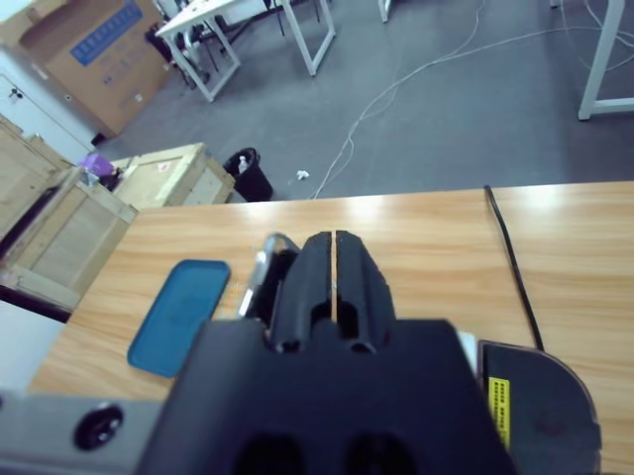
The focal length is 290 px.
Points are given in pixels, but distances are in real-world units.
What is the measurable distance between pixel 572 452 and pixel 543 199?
38.7 centimetres

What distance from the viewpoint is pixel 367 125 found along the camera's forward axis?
1928 millimetres

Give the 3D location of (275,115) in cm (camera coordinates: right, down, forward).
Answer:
(-41.1, -113.5, 244.7)

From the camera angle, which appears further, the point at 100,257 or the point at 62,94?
the point at 62,94

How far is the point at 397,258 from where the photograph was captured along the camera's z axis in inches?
19.18

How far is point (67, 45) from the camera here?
10.084 ft

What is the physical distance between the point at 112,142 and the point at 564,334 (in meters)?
4.604

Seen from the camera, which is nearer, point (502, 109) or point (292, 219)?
point (292, 219)

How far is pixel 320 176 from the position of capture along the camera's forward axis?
5.999 ft

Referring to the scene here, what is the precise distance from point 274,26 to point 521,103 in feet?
11.242

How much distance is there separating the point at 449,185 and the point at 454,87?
2.656 feet

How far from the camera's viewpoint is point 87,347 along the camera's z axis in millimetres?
652

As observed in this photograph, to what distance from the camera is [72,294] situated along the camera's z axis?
2.950 feet

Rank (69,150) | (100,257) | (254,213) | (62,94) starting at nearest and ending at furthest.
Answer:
(254,213) → (100,257) → (62,94) → (69,150)

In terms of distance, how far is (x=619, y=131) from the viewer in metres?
1.257

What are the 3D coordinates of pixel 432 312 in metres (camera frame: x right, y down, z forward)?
(0.154, 0.088, 0.423)

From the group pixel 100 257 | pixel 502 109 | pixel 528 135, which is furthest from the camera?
pixel 502 109

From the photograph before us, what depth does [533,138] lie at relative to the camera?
4.618 ft

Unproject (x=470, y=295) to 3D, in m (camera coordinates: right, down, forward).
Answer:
(0.205, 0.062, 0.416)

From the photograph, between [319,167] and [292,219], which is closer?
[292,219]

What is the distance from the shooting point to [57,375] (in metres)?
0.641

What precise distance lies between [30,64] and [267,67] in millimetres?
2604

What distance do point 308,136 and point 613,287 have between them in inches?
79.18
